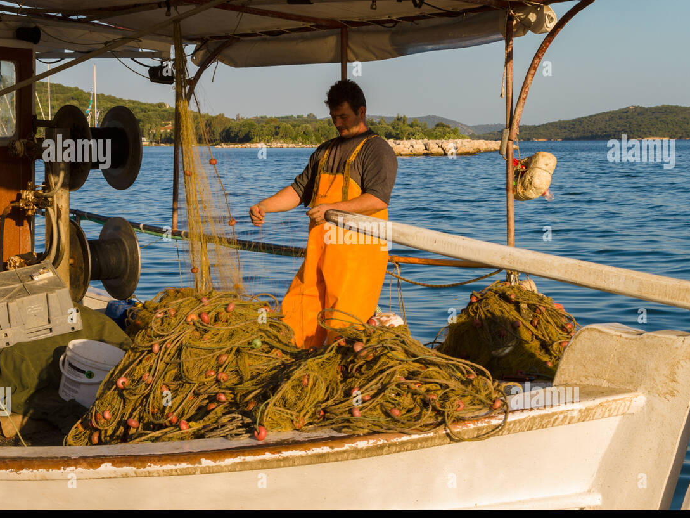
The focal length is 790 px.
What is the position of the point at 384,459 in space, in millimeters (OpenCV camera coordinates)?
(166, 834, 3262)

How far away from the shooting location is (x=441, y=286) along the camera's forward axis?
6054 millimetres

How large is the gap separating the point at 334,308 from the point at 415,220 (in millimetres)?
18635

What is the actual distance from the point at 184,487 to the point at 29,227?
3.98 m

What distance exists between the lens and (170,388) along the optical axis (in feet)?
11.7

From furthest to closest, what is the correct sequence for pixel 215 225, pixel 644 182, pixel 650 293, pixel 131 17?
pixel 644 182 → pixel 131 17 → pixel 215 225 → pixel 650 293

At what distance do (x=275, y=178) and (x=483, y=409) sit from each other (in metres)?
27.1

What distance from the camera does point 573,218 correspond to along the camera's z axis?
78.2 feet

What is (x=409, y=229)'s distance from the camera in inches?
131

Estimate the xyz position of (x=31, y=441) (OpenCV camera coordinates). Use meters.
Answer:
(-1.77, 1.03, 4.47)

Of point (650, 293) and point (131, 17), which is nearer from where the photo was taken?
point (650, 293)

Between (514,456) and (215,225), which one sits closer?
(514,456)

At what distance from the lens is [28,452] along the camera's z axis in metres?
3.40

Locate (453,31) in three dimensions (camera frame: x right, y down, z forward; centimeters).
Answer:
(87, -181, 626)

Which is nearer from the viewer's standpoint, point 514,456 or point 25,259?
point 514,456

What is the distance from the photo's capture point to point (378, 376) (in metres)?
3.28

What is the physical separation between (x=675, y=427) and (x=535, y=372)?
4.35ft

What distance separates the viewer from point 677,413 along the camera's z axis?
325 cm

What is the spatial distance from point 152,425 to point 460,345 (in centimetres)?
211

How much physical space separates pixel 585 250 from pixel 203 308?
14.3 m

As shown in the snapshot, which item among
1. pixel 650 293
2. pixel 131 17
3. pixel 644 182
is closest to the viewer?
pixel 650 293

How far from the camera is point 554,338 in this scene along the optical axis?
4.74m

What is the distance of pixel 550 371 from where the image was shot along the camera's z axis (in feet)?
15.1
